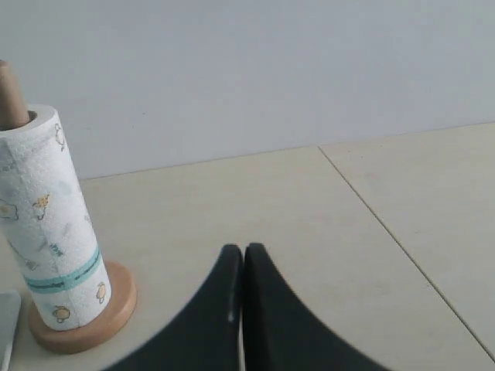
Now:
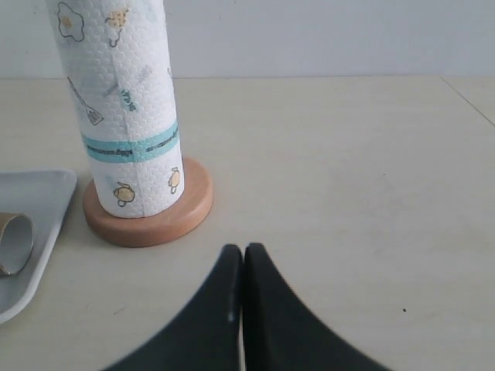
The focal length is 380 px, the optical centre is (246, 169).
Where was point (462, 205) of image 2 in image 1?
[323, 266]
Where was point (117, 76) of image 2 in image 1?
[46, 236]
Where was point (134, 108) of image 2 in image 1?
[61, 254]
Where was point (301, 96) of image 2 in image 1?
[208, 181]
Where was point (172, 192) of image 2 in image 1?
[100, 302]
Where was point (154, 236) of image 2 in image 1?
[90, 340]
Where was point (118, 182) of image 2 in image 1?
[55, 305]
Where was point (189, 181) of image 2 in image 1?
[115, 286]
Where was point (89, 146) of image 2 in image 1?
[29, 284]
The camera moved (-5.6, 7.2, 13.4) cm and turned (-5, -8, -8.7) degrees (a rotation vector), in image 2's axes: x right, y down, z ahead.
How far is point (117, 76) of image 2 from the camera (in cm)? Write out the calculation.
In image 1: (46, 236)
Lens distortion: small
Without the rotation = (46, 236) rotated by (5, 8, 8.7) degrees = (106, 174)
Shift in y = 174 - 76 = 98 px
Pixels from centre = 174 - 169 = 5 px
Depth = (focal length * move down - pixels from centre * move ahead) / shift = (380 * 7.2 - 5 * 13.4) / 98 = (2736 - 67) / 98 = 2669 / 98 = 27.2 cm
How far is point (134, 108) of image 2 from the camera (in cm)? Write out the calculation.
In image 1: (61, 254)
Lens distortion: small
Without the rotation = (61, 254) rotated by (5, 8, 8.7) degrees = (117, 193)
Shift in y = 193 - 108 = 85 px
Pixels from centre = 193 - 169 = 24 px
Depth = (focal length * move down - pixels from centre * move ahead) / shift = (380 * 7.2 - 24 * 13.4) / 85 = (2736 - 321.6) / 85 = 2414.4 / 85 = 28.4 cm
